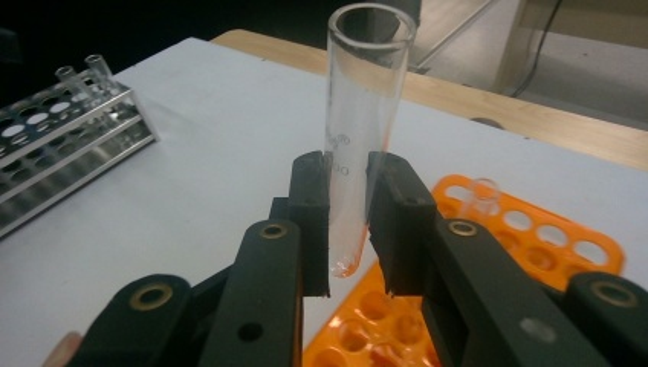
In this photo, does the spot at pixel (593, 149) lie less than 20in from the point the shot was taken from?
Yes
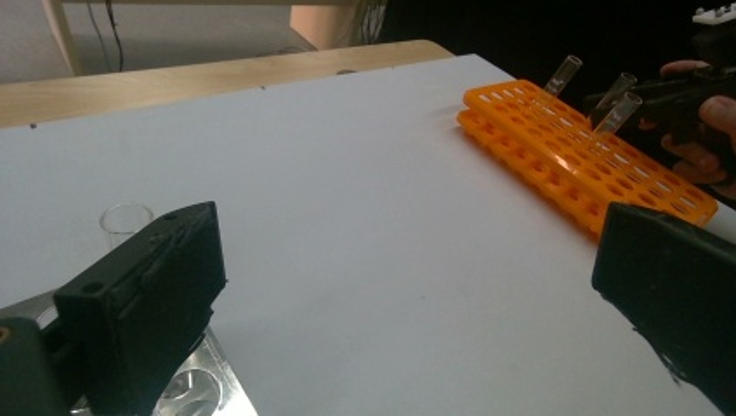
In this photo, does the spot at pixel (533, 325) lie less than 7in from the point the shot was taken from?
No
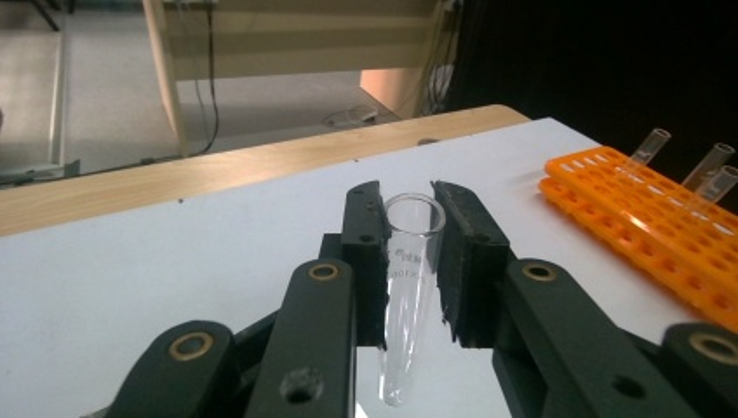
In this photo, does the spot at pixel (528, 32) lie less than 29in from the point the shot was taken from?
No
